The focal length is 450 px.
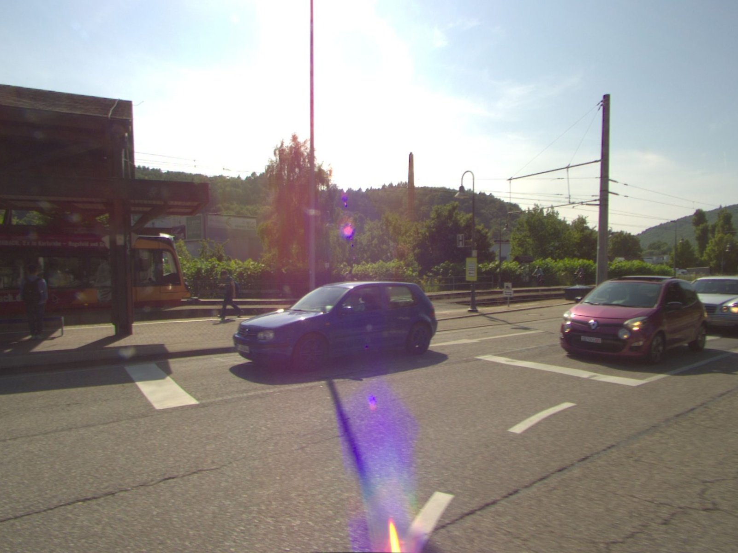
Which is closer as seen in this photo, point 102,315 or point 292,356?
point 292,356

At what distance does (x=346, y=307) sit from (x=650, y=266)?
190ft

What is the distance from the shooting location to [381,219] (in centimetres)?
5569

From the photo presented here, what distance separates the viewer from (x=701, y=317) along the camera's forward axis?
9.20 metres

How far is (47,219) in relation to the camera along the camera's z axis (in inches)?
981

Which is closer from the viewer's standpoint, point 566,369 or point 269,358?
point 269,358

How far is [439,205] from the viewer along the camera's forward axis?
4099 cm

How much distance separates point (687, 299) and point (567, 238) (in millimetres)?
58385

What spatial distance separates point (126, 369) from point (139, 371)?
356 mm

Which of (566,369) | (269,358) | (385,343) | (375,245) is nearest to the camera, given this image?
(269,358)

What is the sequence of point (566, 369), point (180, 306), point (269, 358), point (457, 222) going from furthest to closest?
point (457, 222), point (180, 306), point (566, 369), point (269, 358)

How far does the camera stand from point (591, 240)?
6608 centimetres

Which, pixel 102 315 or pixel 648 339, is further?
pixel 102 315

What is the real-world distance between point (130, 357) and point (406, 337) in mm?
5142

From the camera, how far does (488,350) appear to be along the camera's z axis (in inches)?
381

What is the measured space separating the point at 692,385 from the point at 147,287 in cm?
1847

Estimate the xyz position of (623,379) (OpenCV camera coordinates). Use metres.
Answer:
(3.88, 1.50, 7.01)

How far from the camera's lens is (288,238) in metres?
35.6

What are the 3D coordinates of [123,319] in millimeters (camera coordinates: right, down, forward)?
(-6112, 1037, 11080)

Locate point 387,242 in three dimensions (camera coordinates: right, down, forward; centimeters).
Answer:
(218, -405, 5554)

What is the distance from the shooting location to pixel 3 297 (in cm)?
1629

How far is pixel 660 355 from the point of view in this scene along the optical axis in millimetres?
8007

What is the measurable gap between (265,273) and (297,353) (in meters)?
21.5
